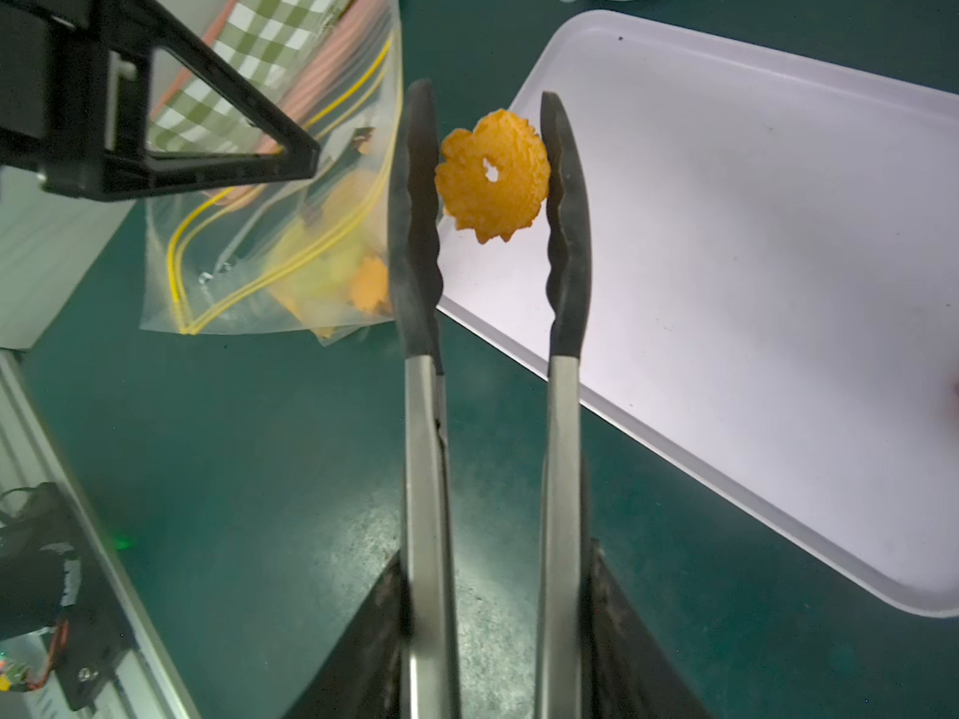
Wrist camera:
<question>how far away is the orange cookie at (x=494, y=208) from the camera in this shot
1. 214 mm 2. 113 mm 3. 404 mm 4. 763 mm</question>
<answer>2. 113 mm</answer>
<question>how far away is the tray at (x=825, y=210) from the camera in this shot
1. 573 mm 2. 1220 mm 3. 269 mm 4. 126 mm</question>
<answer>3. 269 mm</answer>
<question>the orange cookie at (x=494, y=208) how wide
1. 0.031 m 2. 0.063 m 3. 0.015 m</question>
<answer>1. 0.031 m</answer>
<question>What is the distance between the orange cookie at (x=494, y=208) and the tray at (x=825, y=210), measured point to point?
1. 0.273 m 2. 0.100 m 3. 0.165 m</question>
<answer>1. 0.273 m</answer>
